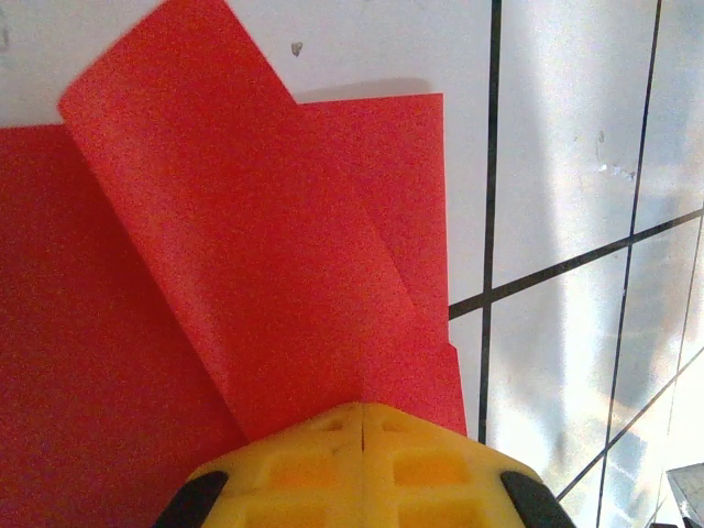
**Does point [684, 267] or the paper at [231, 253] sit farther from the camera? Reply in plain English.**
The farther one is point [684, 267].

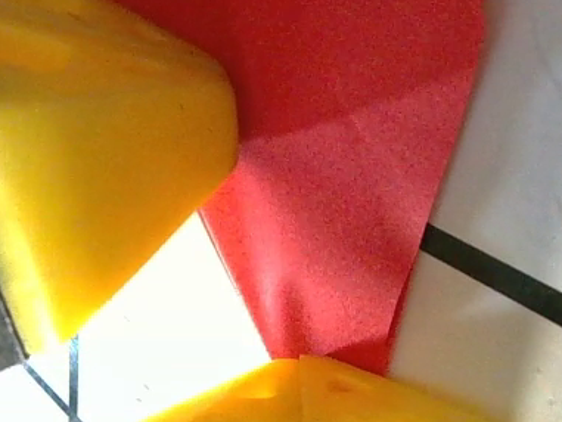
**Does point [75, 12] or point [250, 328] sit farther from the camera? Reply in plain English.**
The farther one is point [250, 328].

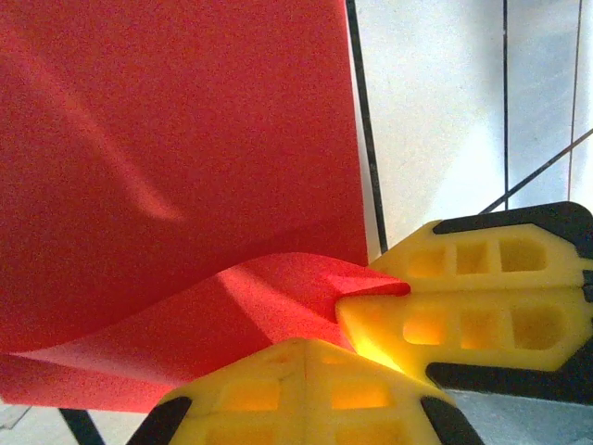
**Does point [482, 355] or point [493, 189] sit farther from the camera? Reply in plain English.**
The farther one is point [493, 189].

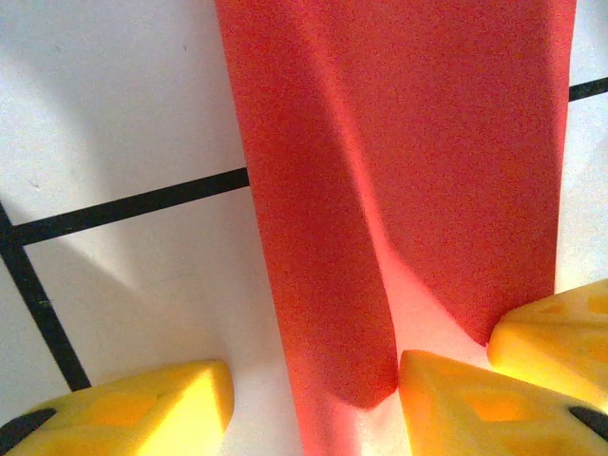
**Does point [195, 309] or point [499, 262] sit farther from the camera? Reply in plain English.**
The farther one is point [499, 262].

